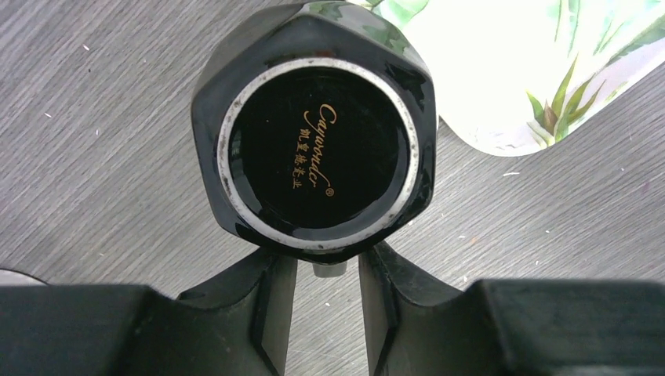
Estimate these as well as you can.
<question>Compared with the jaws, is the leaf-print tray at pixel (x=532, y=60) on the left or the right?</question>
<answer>right</answer>
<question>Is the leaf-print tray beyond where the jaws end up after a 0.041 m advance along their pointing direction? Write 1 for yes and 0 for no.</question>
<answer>1</answer>
